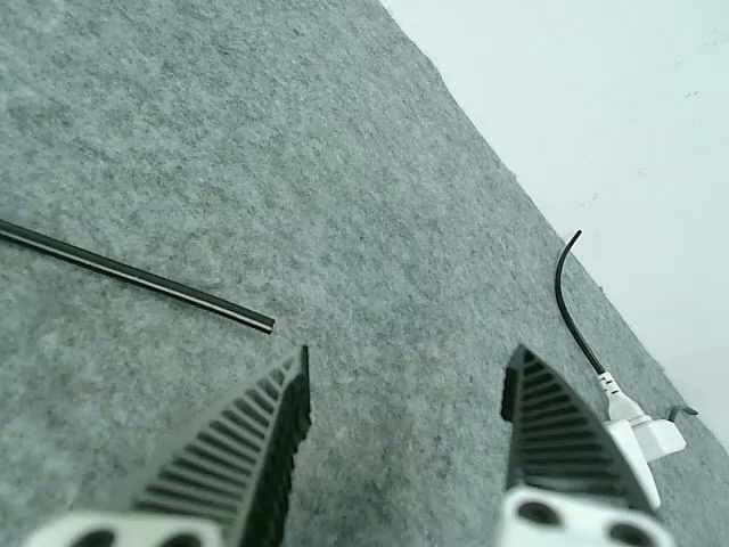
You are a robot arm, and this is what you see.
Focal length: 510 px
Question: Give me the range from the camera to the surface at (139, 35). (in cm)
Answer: Looks like 22.0 cm.

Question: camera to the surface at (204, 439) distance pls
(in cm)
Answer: Depth: 8.9 cm.

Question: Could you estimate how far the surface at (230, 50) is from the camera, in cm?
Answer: Close to 25.4 cm.

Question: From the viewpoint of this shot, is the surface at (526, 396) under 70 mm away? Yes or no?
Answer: no

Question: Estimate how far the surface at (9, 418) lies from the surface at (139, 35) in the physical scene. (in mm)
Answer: I get 163 mm.

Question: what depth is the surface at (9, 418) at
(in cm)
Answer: Approximately 13.4 cm.

